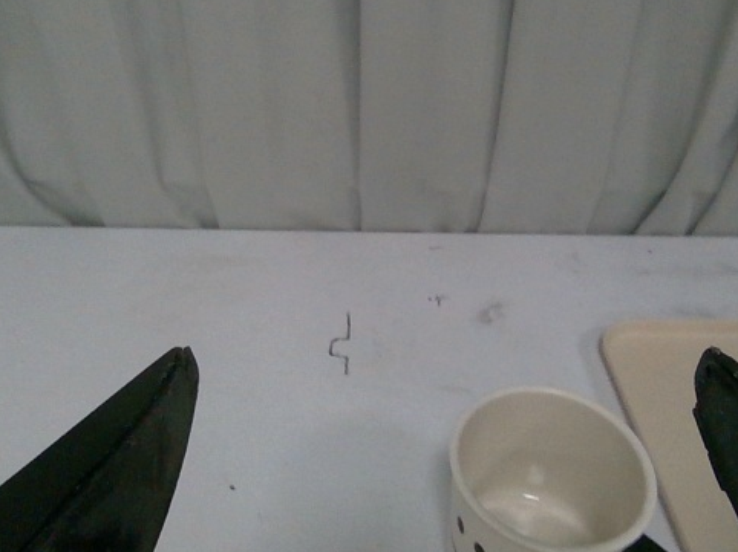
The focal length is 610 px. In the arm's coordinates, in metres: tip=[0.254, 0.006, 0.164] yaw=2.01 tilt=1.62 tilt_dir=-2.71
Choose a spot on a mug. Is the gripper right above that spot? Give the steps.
Mug: at (547, 499)
Going straight down, the gripper lands: below the picture
Error right in the picture ≈ 0.098 m
Error up in the picture ≈ 0.165 m
Picture right, in the arm's axes = (cos(yaw), sin(yaw)) = (cos(2.01), sin(2.01)) = (-0.425, 0.905)
Picture up, in the arm's axes = (-sin(yaw), cos(yaw)) = (-0.905, -0.425)
Move = error right × picture right + error up × picture up = 0.098 × (-0.425, 0.905) + 0.165 × (-0.905, -0.425) = (-0.191, 0.019) m
Target = tip + move = (0.254, 0.006) + (-0.191, 0.019) = (0.063, 0.025) m
Distance to move = √((-0.191)² + 0.019²) = 0.192 m
Lined up (within 0.02 m)? 0.192 ≥ 0.02, so no
